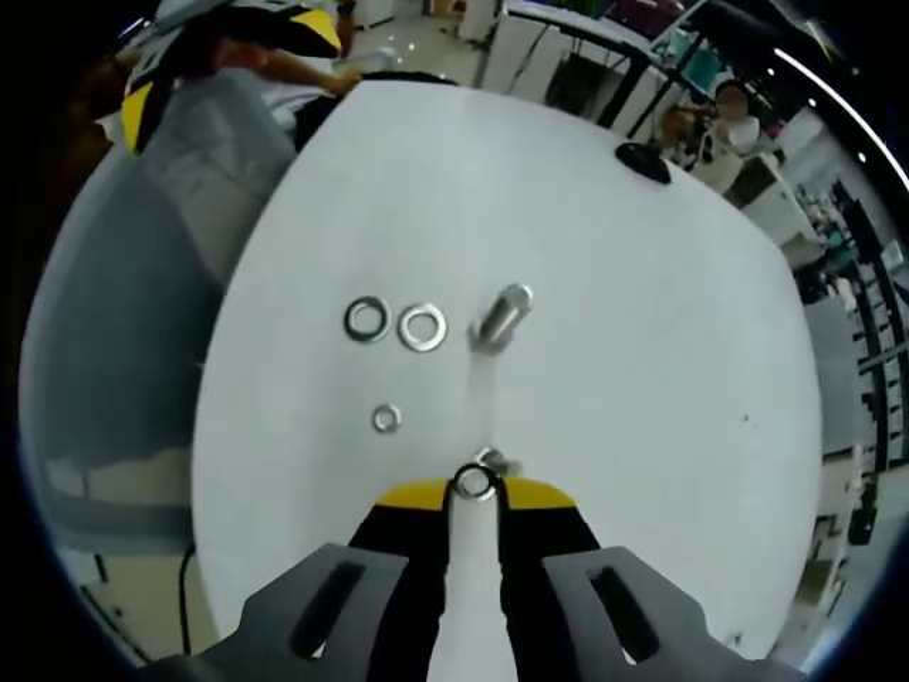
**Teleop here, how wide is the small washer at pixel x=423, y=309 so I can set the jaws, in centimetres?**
3.6 cm.

